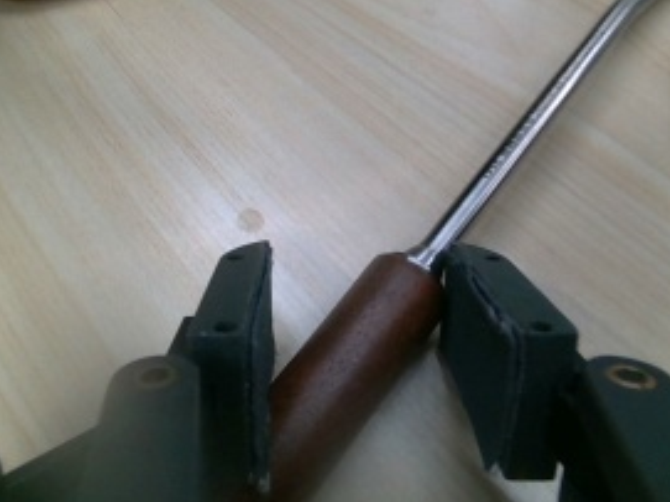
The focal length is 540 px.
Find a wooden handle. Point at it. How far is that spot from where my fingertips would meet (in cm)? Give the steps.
Where the fingertips would meet: at (352, 295), depth: about 11.2 cm
Wooden handle: at (342, 372), depth: about 8.2 cm
Ahead = object depth - fingertip depth = 8.2 - 11.2 = -3.0 cm
Right of the fingertips: about -0.4 cm
Down from the fingertips: about 1.0 cm
Total distance = sqrt(ahead^2 + right^2 + down^2) = sqrt((-3.0)^2 + (-0.4)^2 + 1.0^2) = 3.2 cm
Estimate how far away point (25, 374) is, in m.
0.11
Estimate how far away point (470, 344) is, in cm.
8.1
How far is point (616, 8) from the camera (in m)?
0.14
